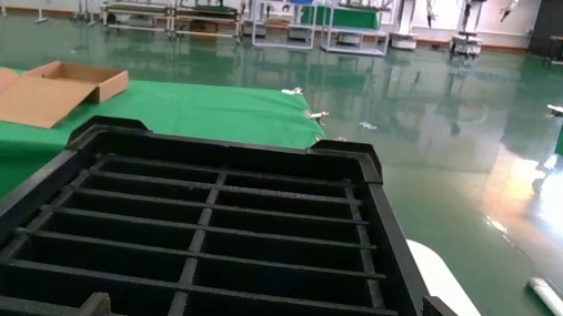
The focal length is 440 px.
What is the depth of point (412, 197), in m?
2.789
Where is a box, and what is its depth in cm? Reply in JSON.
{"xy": [117, 83], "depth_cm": 127.1}
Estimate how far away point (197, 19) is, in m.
6.545
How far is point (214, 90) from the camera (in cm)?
142.2
